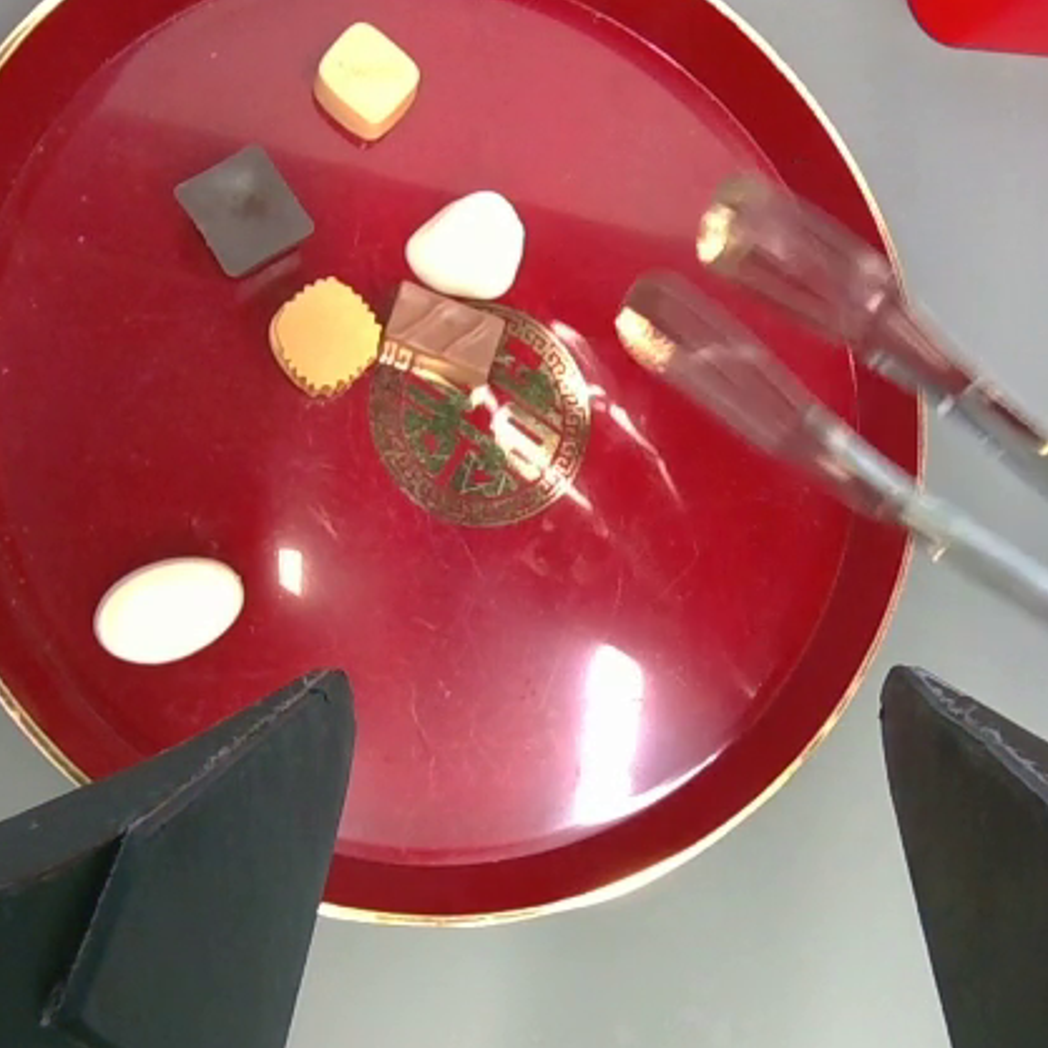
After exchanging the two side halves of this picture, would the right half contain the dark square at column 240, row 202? yes
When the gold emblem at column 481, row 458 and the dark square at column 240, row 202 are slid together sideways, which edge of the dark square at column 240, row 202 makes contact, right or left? right
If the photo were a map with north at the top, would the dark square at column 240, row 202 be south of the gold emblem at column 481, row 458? no
